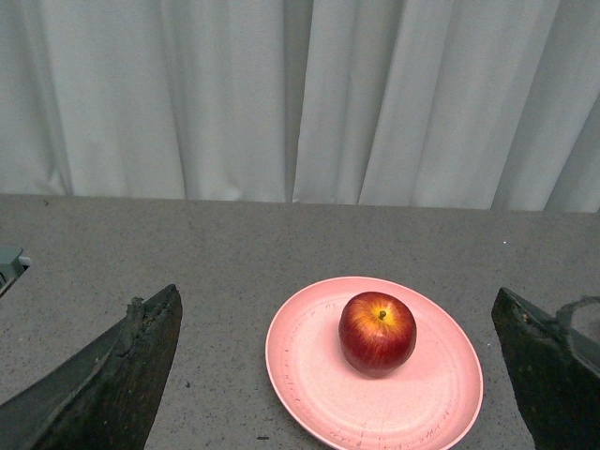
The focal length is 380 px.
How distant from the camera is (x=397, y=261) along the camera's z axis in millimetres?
576

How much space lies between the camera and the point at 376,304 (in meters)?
0.38

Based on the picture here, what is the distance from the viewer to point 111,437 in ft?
0.23

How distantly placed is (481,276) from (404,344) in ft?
0.87

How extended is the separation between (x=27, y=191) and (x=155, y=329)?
0.77m

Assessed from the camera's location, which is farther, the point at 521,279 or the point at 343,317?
the point at 521,279

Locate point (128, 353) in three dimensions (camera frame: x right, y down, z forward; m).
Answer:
(-0.033, 0.024, 0.073)

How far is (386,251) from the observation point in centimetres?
59.2

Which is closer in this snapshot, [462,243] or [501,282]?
[501,282]

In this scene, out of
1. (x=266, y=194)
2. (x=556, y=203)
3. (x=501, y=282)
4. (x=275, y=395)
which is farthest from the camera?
(x=556, y=203)

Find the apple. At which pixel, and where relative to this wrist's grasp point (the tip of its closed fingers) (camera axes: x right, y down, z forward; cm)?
(377, 332), offset (6.5, 7.9, 25.8)

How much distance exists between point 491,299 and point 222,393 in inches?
14.95

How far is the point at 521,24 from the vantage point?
1.807 feet

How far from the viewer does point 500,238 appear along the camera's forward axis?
0.65 meters

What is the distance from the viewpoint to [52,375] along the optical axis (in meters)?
0.07

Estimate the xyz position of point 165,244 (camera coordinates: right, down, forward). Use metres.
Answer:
(-0.206, 0.020, 0.575)

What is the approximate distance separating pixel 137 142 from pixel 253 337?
0.41m

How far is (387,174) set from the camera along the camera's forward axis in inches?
26.70
